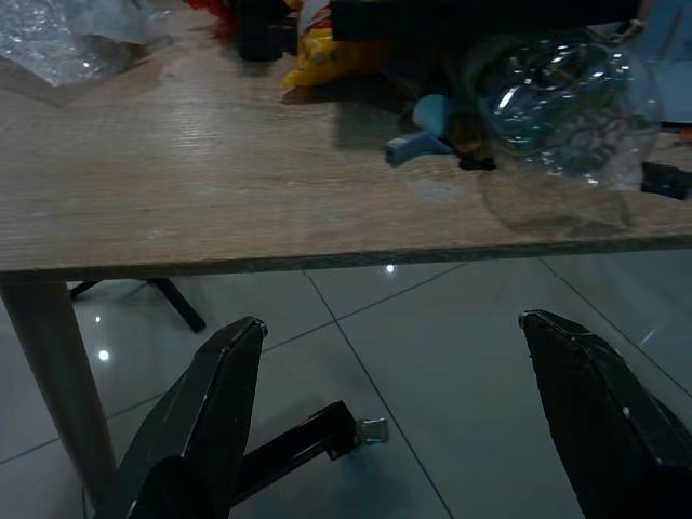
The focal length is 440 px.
1. From the camera, how far is the surface at (39, 111)? Tell me briefly.
Maybe 25.6 centimetres.
2. What's the distance to the table leg near (54, 368) from the camera position? Tell me briefly.
It's about 41.8 centimetres away.
3. Is the bottle near (562, 97) less than 45 centimetres away from where the picture was taken? Answer yes or no.
Yes
4. Can you tell if the surface at (189, 124) is closer to the camera than the surface at (555, 81)? Answer yes or no.
No
